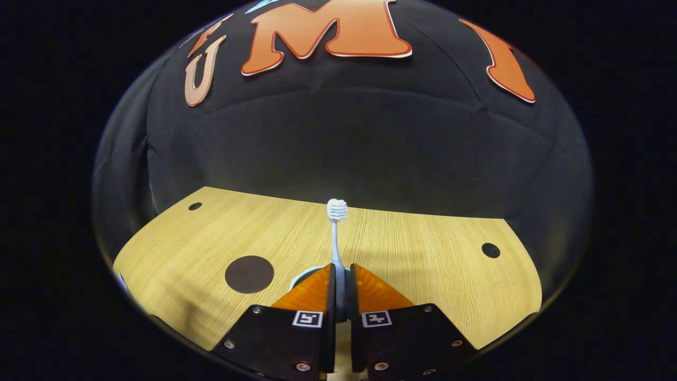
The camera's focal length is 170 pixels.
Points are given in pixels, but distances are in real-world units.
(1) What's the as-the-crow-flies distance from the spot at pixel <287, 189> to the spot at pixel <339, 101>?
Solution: 28.3 cm
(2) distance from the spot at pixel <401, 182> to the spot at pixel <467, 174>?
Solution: 15.1 cm
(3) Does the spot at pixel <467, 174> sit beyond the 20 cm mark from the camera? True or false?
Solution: True
